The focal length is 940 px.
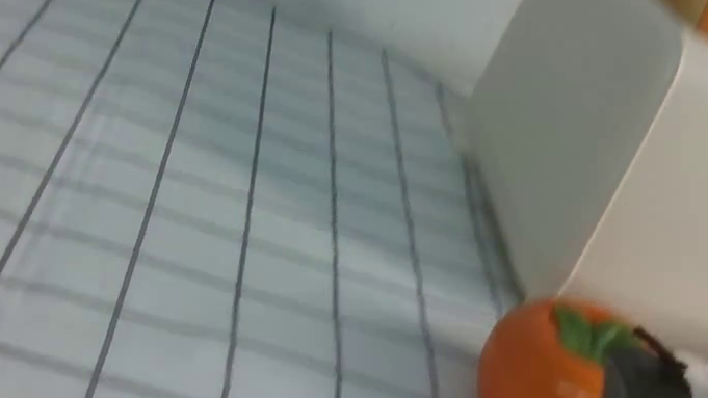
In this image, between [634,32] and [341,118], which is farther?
[341,118]

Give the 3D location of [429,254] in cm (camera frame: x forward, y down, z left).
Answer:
(51.0, 3.0, -4.1)

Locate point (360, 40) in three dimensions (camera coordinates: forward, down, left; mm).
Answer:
(793, -135, -5)

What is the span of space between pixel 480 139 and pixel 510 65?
0.048m

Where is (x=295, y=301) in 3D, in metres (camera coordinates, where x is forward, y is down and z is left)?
(0.417, 0.046, 0.026)

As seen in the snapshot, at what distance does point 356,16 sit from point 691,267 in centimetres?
40.7

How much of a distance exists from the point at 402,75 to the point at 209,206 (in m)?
0.327

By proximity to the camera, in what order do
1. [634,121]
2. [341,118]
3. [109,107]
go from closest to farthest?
[634,121] → [109,107] → [341,118]

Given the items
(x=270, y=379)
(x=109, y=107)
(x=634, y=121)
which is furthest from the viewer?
(x=109, y=107)

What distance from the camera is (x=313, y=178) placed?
534 mm

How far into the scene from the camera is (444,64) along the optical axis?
809 mm

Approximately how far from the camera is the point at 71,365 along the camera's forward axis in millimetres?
337

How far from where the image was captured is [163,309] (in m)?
0.381

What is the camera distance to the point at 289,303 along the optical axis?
16.37 inches

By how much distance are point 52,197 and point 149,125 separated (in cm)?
10.3

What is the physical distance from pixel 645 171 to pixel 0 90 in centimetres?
32.5

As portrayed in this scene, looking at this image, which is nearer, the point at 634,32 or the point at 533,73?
the point at 634,32

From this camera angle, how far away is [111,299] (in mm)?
375

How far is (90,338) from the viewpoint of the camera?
352 mm

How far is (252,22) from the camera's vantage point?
28.43 inches

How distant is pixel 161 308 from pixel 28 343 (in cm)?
5.7

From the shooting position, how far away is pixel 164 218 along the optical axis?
439mm

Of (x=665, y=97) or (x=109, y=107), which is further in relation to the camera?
(x=109, y=107)
